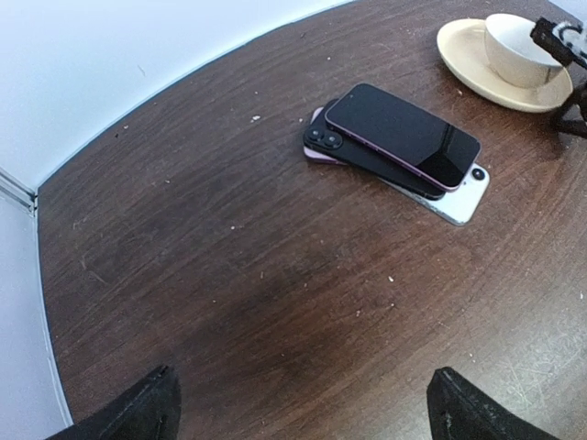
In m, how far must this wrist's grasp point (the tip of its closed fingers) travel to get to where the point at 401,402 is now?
0.157

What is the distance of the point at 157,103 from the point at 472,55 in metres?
0.455

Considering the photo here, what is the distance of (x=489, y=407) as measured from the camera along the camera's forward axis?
0.062m

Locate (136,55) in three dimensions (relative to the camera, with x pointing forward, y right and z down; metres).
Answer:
(0.372, -0.251, -0.264)

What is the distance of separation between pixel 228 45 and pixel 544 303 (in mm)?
544

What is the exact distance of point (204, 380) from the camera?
235 mm

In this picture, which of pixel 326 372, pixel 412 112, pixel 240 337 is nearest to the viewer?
pixel 326 372

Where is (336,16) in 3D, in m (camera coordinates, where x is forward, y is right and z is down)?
(0.426, 0.057, -0.351)

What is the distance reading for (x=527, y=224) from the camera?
9.55 inches

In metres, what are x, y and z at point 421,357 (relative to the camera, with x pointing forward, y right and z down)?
(0.217, 0.094, 0.100)

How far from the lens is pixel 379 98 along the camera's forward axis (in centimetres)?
29.1

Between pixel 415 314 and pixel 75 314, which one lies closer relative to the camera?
pixel 415 314

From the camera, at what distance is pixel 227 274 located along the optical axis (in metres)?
0.272

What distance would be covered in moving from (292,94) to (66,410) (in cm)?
46.1

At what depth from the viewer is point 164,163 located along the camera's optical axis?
344mm

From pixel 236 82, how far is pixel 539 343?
46.0cm

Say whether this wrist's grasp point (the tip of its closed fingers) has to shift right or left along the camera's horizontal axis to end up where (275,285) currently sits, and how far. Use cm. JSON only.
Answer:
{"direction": "left", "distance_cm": 2.3}

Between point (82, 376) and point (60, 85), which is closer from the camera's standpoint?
point (82, 376)

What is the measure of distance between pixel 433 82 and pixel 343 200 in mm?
206

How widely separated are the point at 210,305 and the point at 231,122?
0.216 meters

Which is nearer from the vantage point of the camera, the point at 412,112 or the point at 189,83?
the point at 412,112

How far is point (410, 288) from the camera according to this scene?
0.241 meters

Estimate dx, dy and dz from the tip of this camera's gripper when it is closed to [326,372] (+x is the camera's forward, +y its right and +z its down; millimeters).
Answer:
(132, 19, 59)

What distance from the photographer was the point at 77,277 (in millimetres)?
301

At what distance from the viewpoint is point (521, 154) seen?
0.273 m

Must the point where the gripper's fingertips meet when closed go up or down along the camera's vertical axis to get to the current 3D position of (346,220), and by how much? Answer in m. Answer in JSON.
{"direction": "up", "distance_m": 0.061}

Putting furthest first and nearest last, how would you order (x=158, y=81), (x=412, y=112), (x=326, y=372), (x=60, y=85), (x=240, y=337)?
(x=158, y=81) → (x=60, y=85) → (x=412, y=112) → (x=240, y=337) → (x=326, y=372)
